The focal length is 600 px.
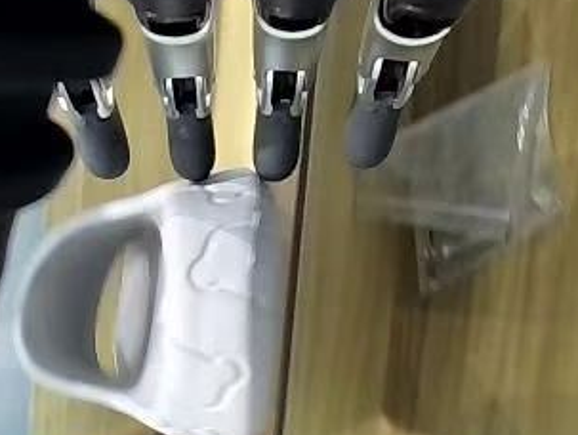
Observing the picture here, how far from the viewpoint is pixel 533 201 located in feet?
1.152

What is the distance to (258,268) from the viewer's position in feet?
0.527

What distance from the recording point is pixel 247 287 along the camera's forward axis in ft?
0.523

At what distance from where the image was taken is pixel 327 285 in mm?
492

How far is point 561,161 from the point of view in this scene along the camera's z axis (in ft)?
1.105

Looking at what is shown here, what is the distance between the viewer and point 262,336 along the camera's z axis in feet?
0.524

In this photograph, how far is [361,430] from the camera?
1.628 feet

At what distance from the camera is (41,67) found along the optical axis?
5.6cm

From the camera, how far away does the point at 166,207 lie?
0.168 meters
